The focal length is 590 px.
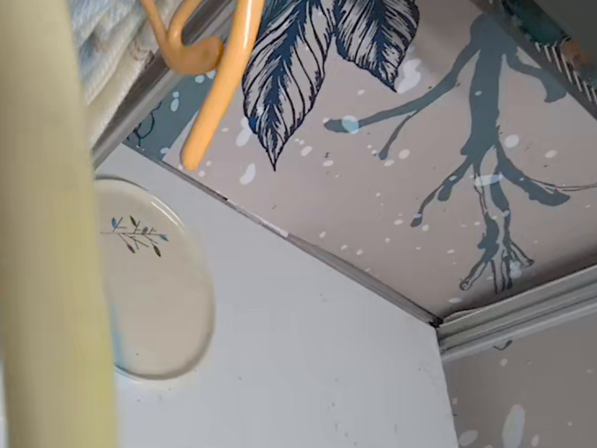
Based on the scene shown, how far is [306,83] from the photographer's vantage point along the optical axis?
0.734 metres

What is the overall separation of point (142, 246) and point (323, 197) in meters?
0.331

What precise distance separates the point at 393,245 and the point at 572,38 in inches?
19.93

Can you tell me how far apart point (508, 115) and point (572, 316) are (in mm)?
331

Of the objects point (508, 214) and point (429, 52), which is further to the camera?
point (508, 214)

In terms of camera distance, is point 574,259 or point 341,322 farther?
point 574,259

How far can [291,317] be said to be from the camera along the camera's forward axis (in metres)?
0.776

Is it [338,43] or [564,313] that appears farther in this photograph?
[564,313]

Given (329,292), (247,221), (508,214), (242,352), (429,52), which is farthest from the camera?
(508,214)

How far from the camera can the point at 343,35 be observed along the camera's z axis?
696mm

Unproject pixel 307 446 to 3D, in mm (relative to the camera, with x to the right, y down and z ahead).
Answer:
(5, 232, 691)

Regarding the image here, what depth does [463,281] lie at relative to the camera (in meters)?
1.057

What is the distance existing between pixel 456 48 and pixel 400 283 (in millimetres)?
407

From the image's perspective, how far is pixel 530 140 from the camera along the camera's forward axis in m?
0.842

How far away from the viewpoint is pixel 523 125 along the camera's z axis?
2.707ft

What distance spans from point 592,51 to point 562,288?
1.853 ft

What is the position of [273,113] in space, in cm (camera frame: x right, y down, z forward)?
(-3.7, -12.4, 76.0)

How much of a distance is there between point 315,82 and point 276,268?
8.56 inches

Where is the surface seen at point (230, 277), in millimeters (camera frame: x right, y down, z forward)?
(-83, 59, 718)

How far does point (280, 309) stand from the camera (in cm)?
76.5

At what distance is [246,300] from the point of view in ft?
2.371

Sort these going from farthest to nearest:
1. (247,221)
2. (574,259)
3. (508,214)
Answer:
(574,259) > (508,214) > (247,221)

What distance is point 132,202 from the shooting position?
627 mm
